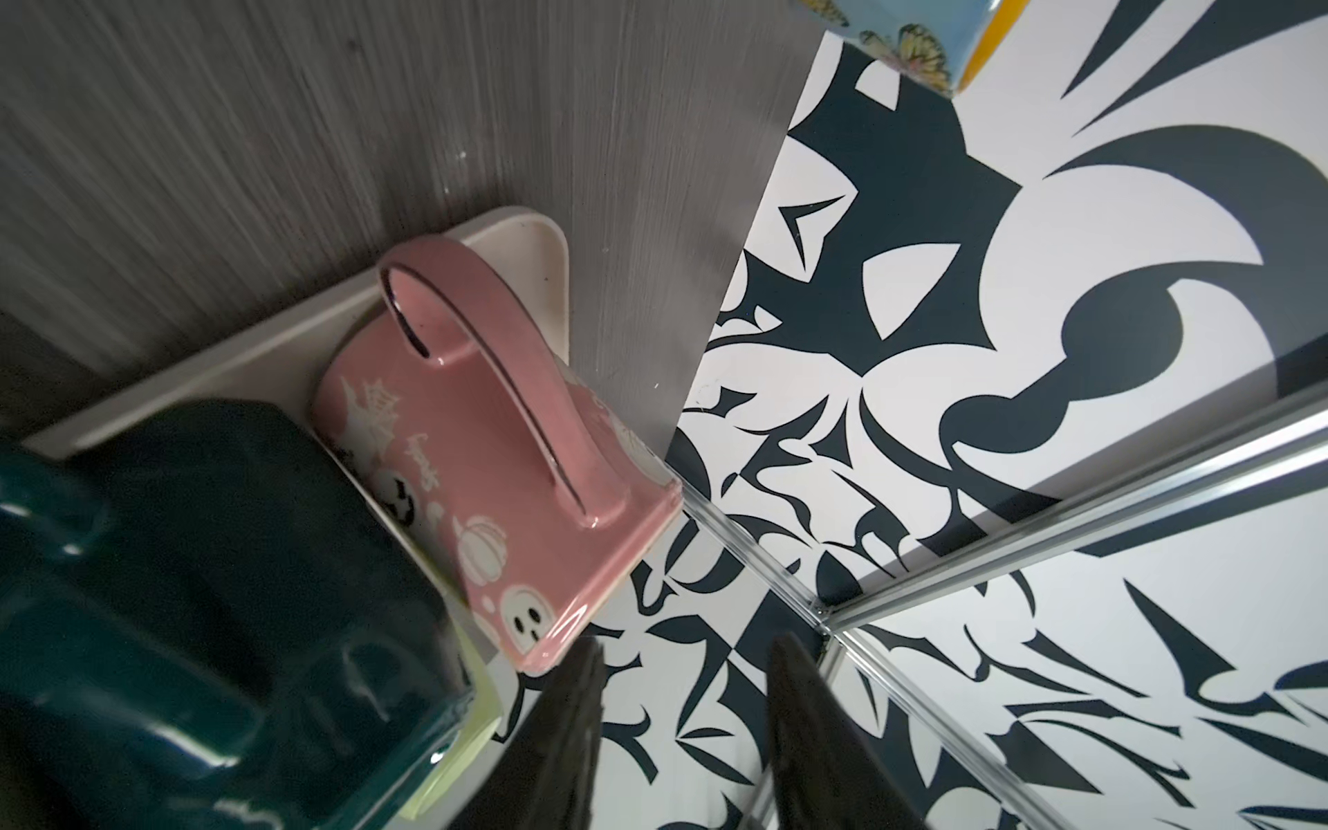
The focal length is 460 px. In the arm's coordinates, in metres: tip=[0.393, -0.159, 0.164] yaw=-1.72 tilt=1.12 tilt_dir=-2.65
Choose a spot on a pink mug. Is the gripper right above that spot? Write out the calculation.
Pink mug: pixel (486, 447)
Where the gripper would land: (228, 242)
Error right in the picture ~ 0.002 m
Error up in the picture ~ -0.041 m
Picture right, in the arm's axes = (cos(yaw), sin(yaw)) = (cos(-1.72), sin(-1.72)) = (-0.149, -0.989)
Picture up, in the arm's axes = (-sin(yaw), cos(yaw)) = (0.989, -0.149)
Move = error right * picture right + error up * picture up = 0.002 * (-0.149, -0.989) + (-0.041) * (0.989, -0.149) = (-0.041, 0.004) m
Goal = tip + move = (0.393, -0.159) + (-0.041, 0.004) = (0.352, -0.155) m
Distance to move = sqrt((-0.041)**2 + 0.004**2) = 0.041 m
Lined up (within 0.02 m)? 0.041 >= 0.02, so no
